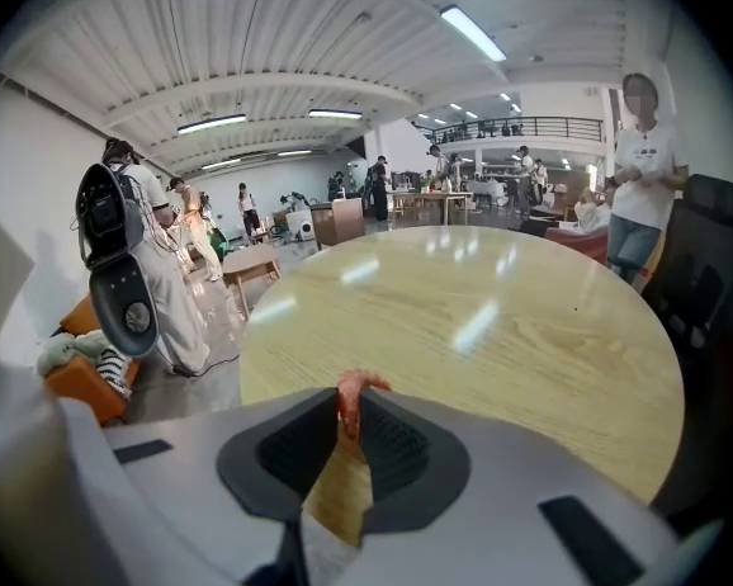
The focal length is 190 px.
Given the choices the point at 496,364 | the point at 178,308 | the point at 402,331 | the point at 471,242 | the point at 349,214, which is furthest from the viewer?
the point at 349,214

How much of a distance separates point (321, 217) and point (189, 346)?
2222 millimetres

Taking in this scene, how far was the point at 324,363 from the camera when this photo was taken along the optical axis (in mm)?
151

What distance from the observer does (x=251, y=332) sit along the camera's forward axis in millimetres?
196

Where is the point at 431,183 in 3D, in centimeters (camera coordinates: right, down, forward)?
(107.0, -176.3, 279.0)

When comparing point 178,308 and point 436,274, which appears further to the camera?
point 178,308

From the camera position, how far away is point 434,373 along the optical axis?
0.424 ft

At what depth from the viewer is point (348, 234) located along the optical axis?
2487 millimetres

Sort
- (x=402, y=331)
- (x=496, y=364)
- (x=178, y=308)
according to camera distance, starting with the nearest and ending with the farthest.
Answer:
(x=496, y=364)
(x=402, y=331)
(x=178, y=308)

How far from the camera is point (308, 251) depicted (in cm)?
330.8

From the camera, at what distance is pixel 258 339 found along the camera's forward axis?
0.607 ft

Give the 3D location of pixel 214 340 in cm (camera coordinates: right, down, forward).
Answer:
(-124.5, 39.3, 127.8)

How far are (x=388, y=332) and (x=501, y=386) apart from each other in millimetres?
101

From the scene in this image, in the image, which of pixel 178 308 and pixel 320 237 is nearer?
pixel 178 308

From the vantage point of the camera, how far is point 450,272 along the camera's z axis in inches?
10.24

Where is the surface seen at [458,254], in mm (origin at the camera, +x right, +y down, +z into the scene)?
(159, -67, 313)

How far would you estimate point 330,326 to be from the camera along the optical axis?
0.191 metres

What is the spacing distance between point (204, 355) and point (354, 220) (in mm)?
2252

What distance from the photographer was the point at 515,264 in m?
0.260

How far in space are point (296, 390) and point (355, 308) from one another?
10.9 centimetres

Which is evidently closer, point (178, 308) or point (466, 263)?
point (466, 263)

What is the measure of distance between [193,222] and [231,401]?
2703 millimetres

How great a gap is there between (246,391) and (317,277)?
0.663 ft
